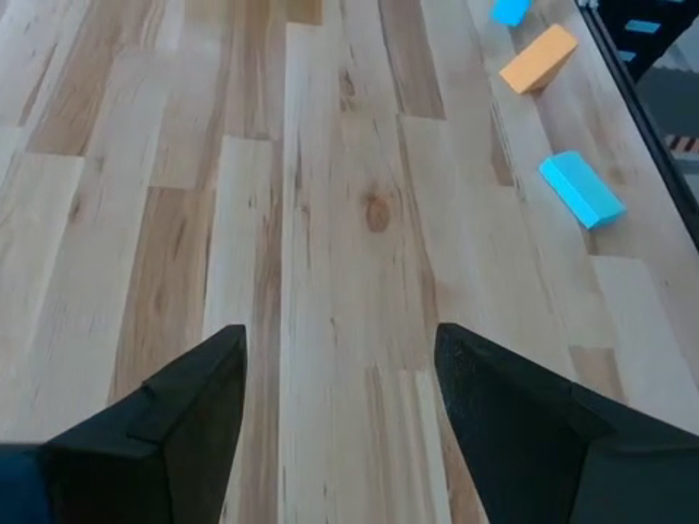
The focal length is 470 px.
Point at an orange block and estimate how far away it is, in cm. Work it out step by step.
Location: (539, 58)
Opposite edges: (527, 45), (554, 74)
Size in pixels = sqrt((554 - 527)^2 + (74 - 45)^2) = 40 px
Actual size: about 3.4 cm
Depth = focal length * actual size / size in pixels = 470 * 3.4 / 40 = 40.0 cm
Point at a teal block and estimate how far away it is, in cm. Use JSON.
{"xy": [581, 189], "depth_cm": 34.8}
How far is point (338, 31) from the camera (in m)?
0.421
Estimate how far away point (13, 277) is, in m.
0.264
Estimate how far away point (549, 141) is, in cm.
39.0
